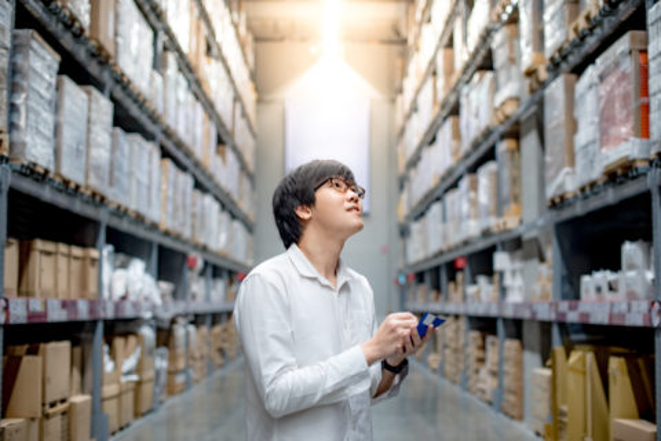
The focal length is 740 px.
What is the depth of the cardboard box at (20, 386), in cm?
401.6
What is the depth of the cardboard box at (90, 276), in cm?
496.5
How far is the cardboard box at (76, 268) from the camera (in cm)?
483.2
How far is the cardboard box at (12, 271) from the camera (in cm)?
395.0
